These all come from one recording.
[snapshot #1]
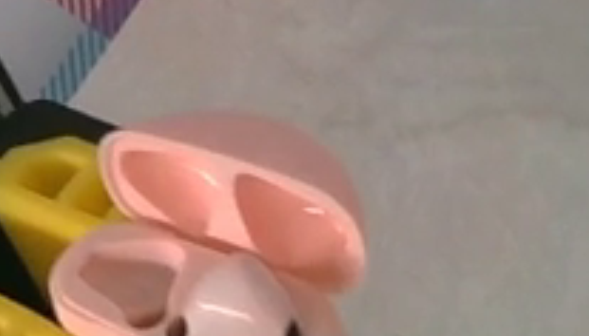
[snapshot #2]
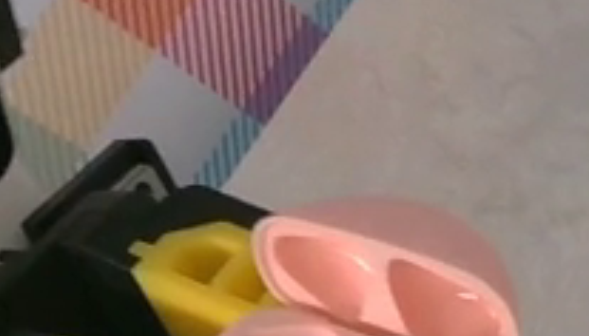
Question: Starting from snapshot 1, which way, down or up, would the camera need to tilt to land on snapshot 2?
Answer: Up.

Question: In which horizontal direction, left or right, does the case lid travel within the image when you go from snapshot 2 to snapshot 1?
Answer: Left.

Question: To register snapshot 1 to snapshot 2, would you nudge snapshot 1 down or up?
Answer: Down.

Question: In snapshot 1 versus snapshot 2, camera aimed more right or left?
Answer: Right.

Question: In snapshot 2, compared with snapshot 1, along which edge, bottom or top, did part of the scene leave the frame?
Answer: Bottom.

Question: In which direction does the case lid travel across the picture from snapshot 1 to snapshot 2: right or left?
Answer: Right.

